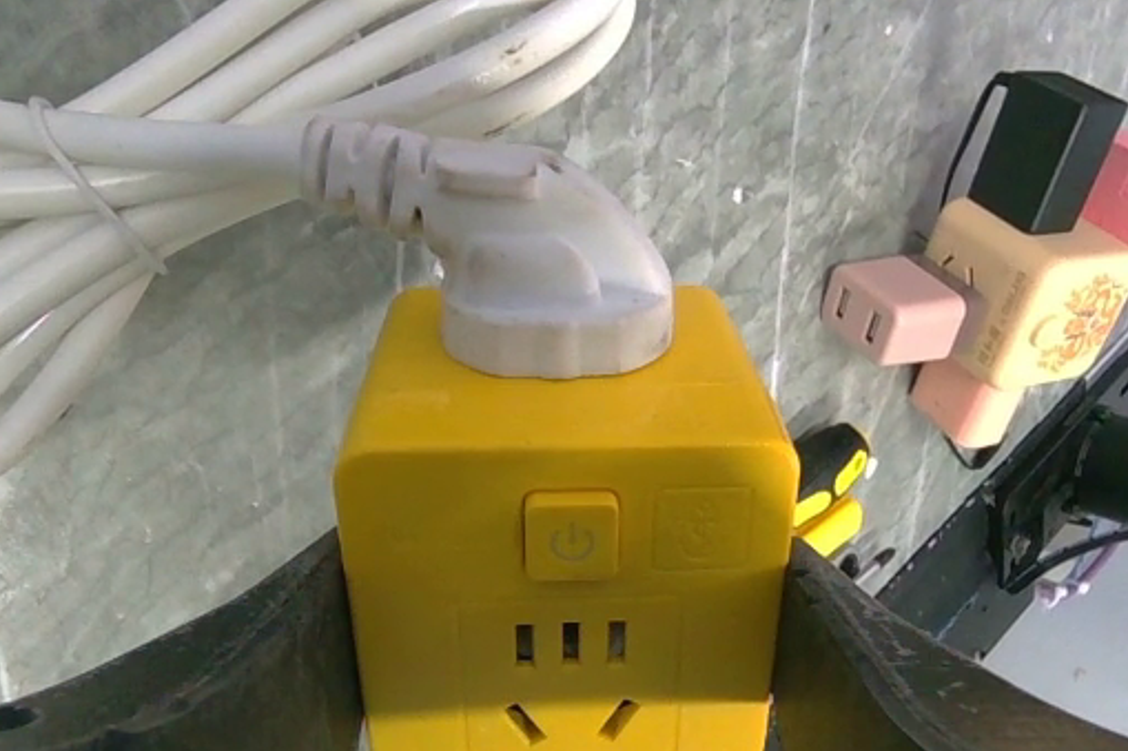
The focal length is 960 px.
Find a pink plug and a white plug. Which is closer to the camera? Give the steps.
Pink plug: pixel (894, 309), depth: about 34.0 cm
White plug: pixel (555, 286), depth: about 13.1 cm
Comparison: 13.1 < 34.0
Closer: white plug
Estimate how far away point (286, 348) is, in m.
0.228
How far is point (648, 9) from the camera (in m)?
0.276
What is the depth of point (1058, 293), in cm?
34.2
